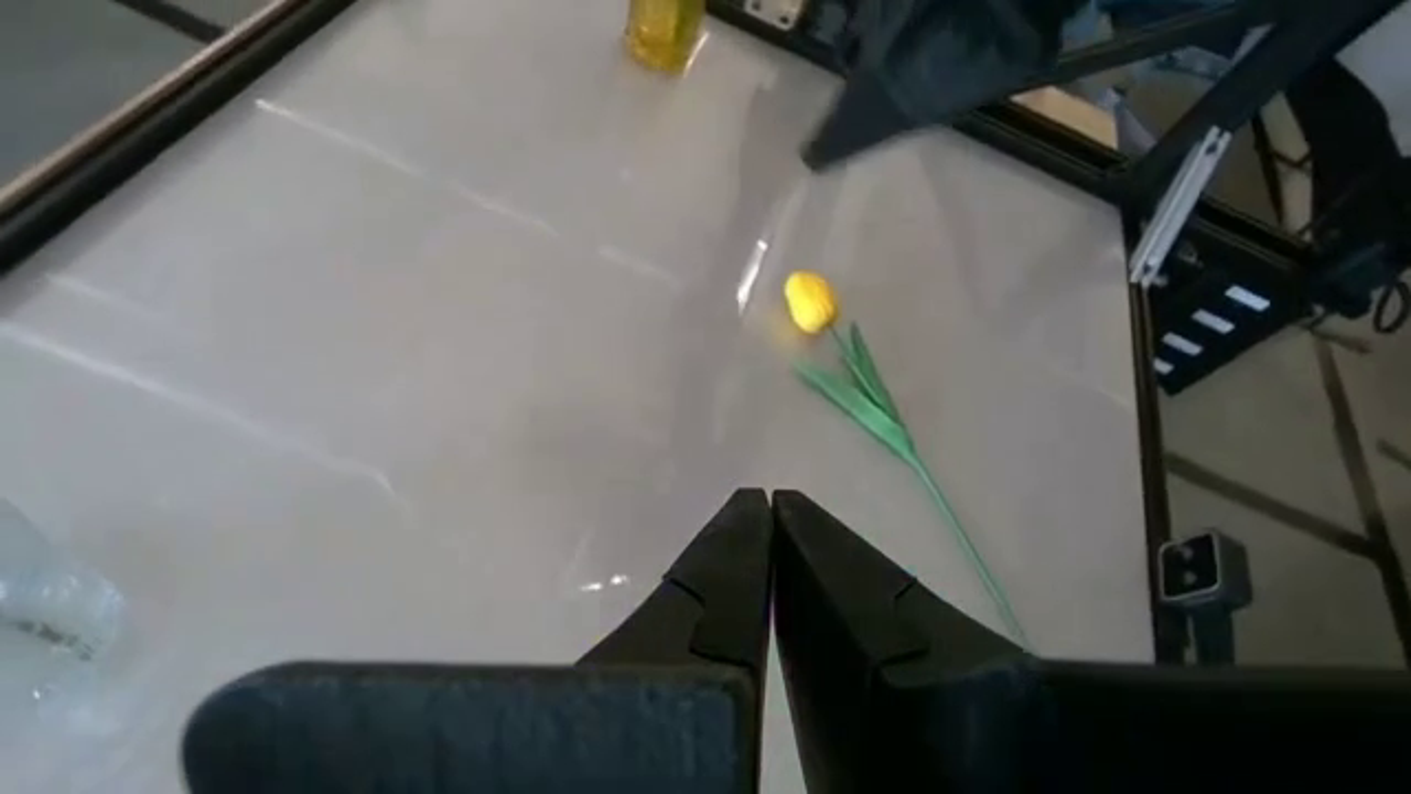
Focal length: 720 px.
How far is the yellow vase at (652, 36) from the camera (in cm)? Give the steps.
Physical span ≈ 5.9 cm
Endpoints: (627, 36), (695, 36)
Span in pixels = 695 − 627 = 68 px
Distance from the camera = focal length × physical span ÷ span in pixels = 720 × 5.9 ÷ 68 = 62.5 cm
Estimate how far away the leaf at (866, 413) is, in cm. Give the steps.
Physical span ≈ 9.6 cm
Endpoints: (802, 362), (911, 449)
Span in pixels = √((911 − 802)² + (449 − 362)²) = 139 px
Distance from the camera = focal length × physical span ÷ span in pixels = 720 × 9.6 ÷ 139 = 49.7 cm
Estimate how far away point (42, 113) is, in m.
1.418
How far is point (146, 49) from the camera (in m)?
1.575
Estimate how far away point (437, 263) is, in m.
0.466
